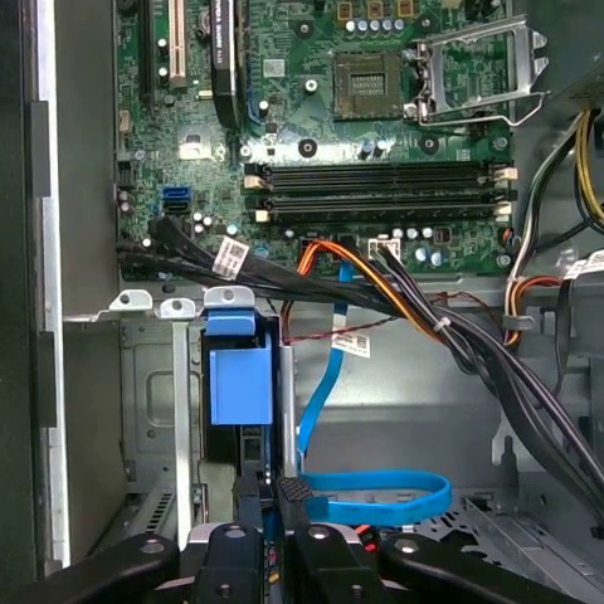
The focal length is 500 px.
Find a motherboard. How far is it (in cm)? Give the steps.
Pixel: (277, 131)
Opposite edges: (118, 137), (510, 137)
Span in pixels = 510 − 118 = 392 px
True span ≈ 24.5 cm
Distance from the camera = focal length × true span / span in pixels = 500 × 24.5 / 392 = 31.2 cm
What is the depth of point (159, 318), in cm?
17.6
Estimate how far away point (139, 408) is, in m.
0.328
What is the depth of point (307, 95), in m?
0.312
